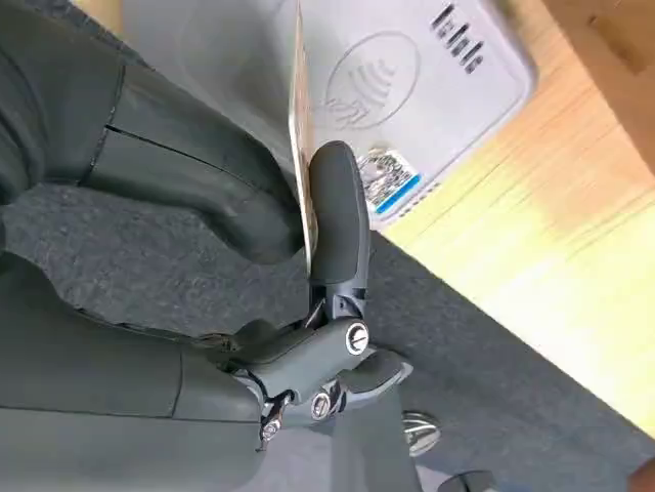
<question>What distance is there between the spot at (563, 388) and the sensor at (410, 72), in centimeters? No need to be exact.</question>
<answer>I get 195 centimetres.</answer>
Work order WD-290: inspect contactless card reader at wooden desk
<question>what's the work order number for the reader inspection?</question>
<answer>WD-290</answer>
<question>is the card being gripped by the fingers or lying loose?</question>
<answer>gripped by the fingers</answer>
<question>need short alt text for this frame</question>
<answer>Robotic hand holding a thin card beside a contactless reader.</answer>
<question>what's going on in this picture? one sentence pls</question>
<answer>A dark grey robotic hand is pinching a thin card next to a grey contactless reader on a light wooden table, with dark carpet below.</answer>
